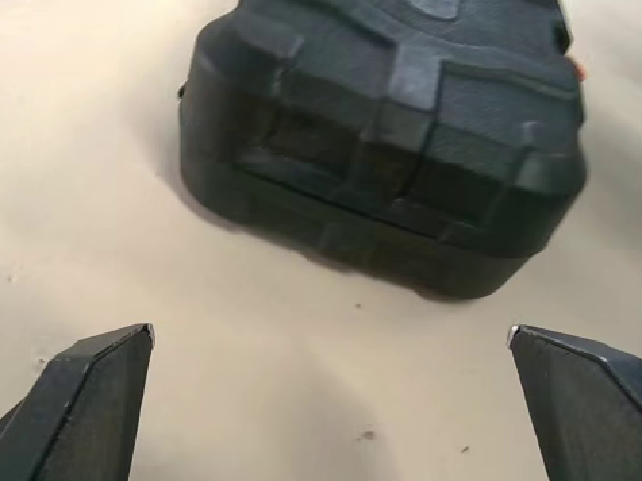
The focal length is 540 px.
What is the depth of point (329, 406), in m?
0.14
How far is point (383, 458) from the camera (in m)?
0.14
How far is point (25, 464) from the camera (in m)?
0.06
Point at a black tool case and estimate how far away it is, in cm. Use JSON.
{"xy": [385, 129], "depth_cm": 14.3}
